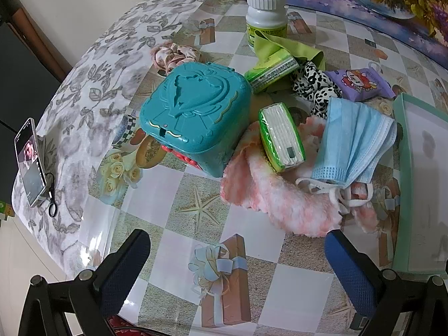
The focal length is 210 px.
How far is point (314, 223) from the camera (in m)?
0.148
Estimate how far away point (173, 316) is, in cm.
17.1
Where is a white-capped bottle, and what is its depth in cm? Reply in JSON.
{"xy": [265, 16], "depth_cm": 20.5}
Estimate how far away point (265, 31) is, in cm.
22.4
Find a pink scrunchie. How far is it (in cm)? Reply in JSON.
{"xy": [174, 55], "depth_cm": 26.0}
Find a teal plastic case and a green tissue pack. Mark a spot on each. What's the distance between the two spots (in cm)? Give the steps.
Teal plastic case: pixel (194, 113), depth ≈ 14.5 cm
Green tissue pack: pixel (282, 138), depth ≈ 14.3 cm
Offset in the image plane ≈ 6.7 cm
Depth offset = 14.5 - 14.3 = 0.2 cm
Distance = sqrt(offset in the image plane^2 + depth offset^2) = sqrt(6.7^2 + 0.2^2) = 6.7 cm
